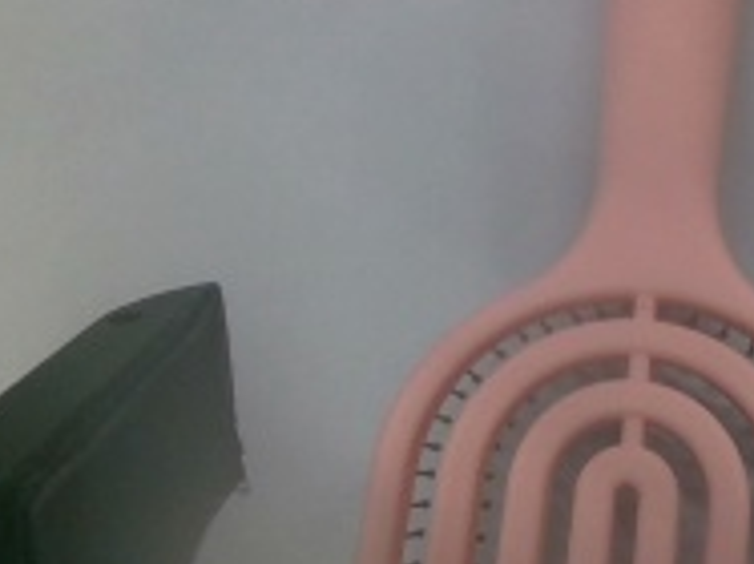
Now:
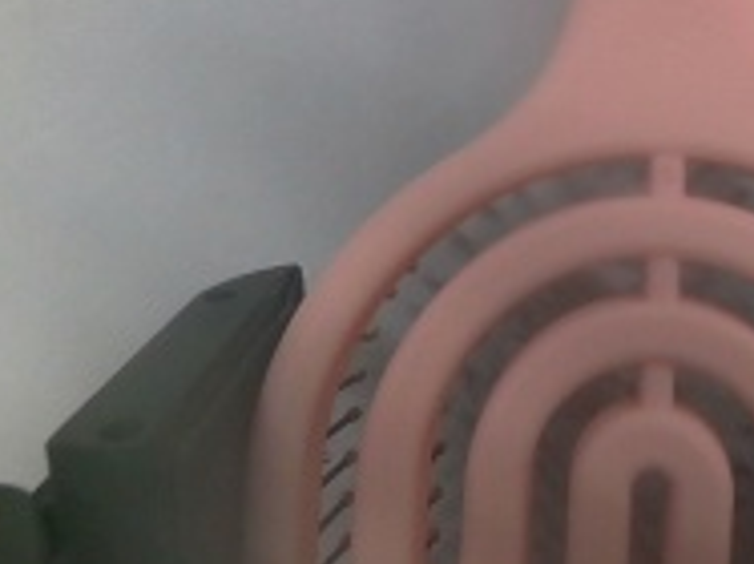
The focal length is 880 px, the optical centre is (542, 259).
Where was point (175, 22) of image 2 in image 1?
[381, 301]
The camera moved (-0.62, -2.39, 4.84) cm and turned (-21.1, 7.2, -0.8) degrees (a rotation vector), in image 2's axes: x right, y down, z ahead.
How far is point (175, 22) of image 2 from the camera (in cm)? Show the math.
Match in image 1: (381, 301)
Lens distortion: small
With the camera's turn undone = (381, 301) rotated by (21.1, -7.2, 0.8) degrees = (252, -41)
Parallax in x = 252 - 175 = 77 px
Pixels from centre = 252 - 542 = -290 px
Depth = (focal length · move right - pixels from centre · move ahead) / parallax = (880 · (-0.62) - (-290) · 4.84) / 77 = (-545.6 - (-1403.6)) / 77 = 858 / 77 = 11.1 cm
